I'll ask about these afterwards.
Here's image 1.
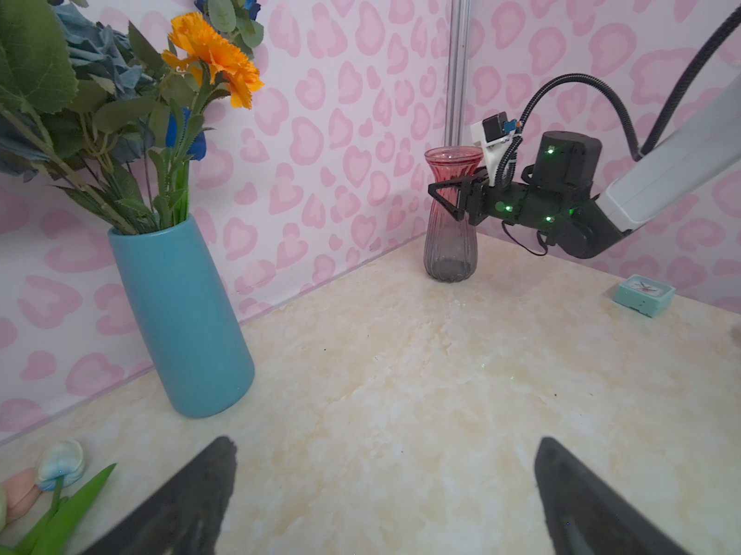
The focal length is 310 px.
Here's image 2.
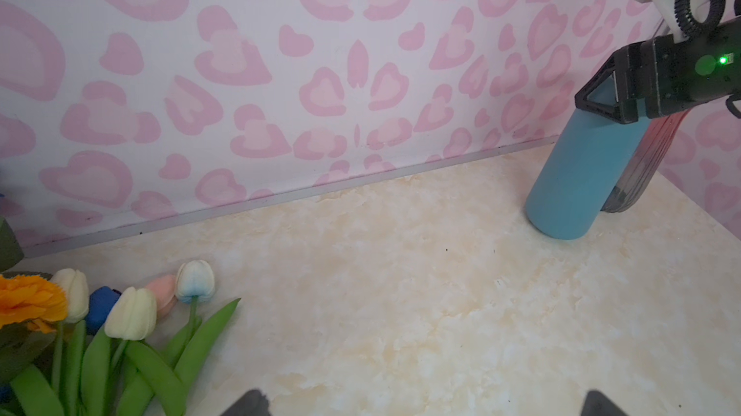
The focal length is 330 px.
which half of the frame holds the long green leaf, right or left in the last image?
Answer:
Left
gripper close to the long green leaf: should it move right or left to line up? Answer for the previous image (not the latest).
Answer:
Left
